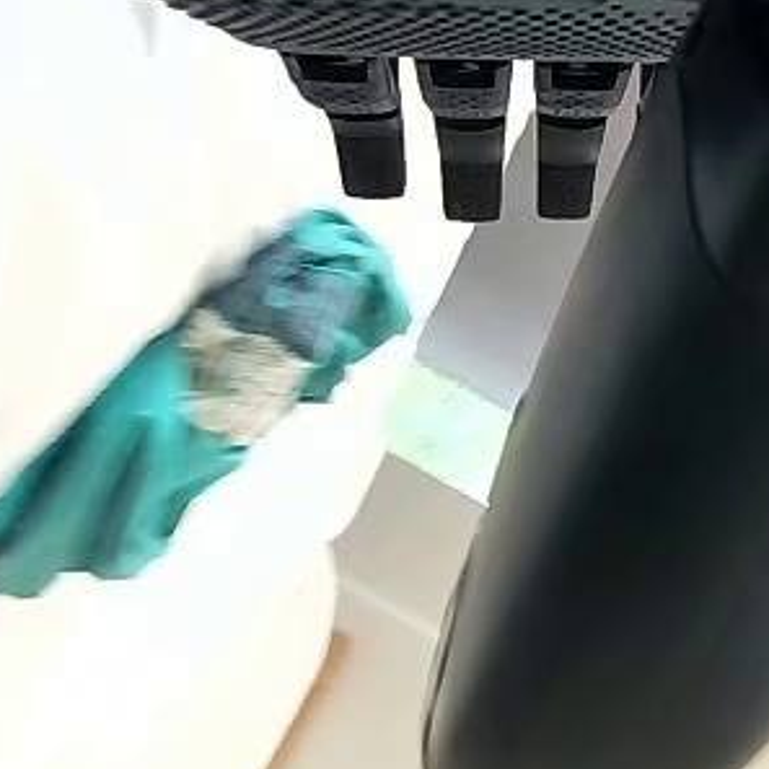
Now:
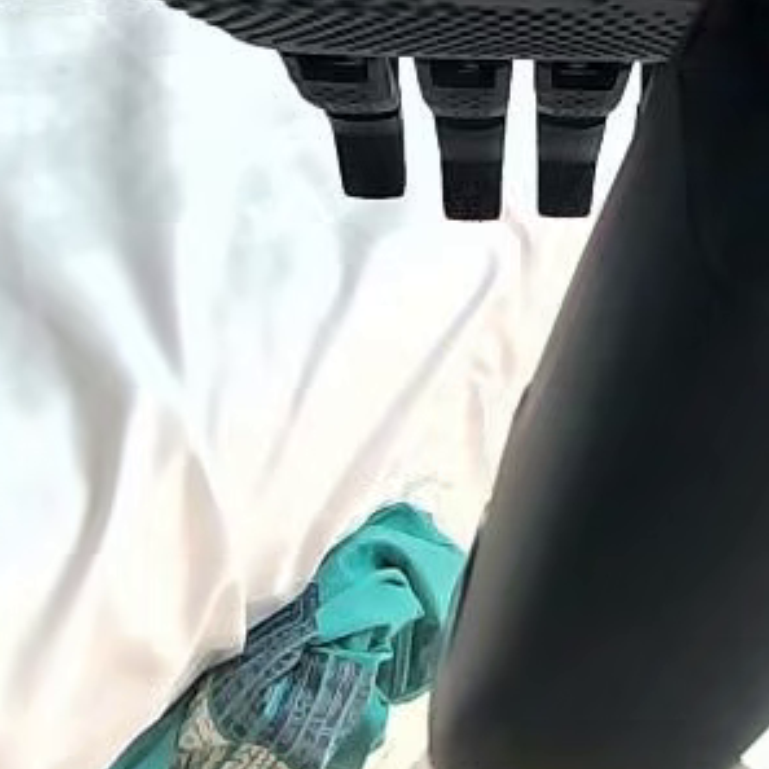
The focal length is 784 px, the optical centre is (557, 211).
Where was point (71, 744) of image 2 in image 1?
[137, 236]
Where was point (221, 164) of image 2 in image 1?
out of view
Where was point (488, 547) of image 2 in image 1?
on the gripper
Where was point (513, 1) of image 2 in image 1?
on the gripper
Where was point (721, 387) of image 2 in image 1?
on the gripper
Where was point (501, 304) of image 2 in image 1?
out of view
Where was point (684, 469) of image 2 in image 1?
on the gripper
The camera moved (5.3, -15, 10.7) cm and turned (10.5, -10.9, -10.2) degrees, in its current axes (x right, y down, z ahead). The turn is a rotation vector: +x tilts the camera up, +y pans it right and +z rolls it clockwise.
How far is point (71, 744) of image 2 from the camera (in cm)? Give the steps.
Same point in image 1: (137, 236)
Lens distortion: small
Without the rotation = (137, 236) rotated by (-10.5, 10.9, 10.2) degrees = (298, 316)
Disparity in y = 316 - 744 = -428 px
Pixels from centre = 316 - 211 = 105 px
Depth = (focal length × move down - pixels from centre × move ahead) / disparity = (784 × (-15) - 105 × 10.7) / (-428) = (-11760 - 1123.5) / (-428) = -12883.5 / (-428) = 30.1 cm
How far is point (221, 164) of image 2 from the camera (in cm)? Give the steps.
Same point in image 1: out of view, so can't triangulate
Depth by eye ≈ 34.6 cm
